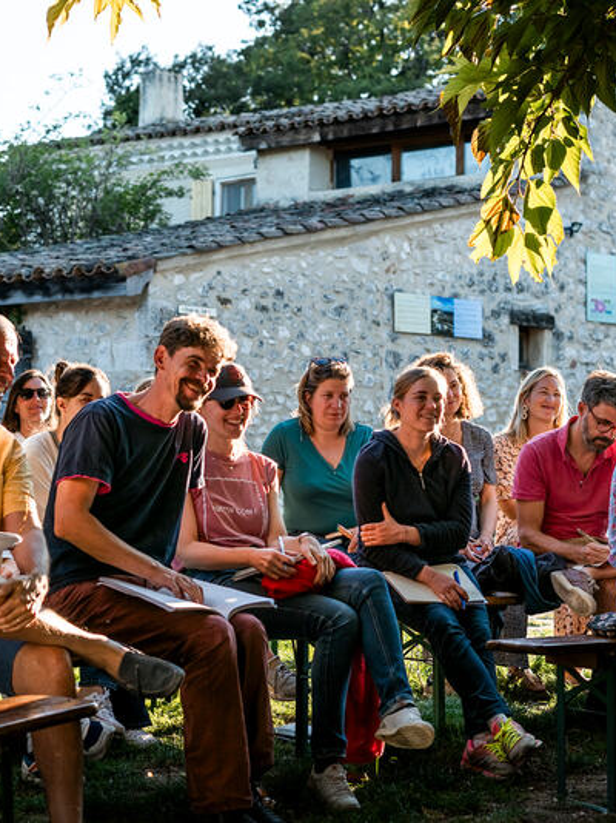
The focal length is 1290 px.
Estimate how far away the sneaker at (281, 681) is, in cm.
690.6
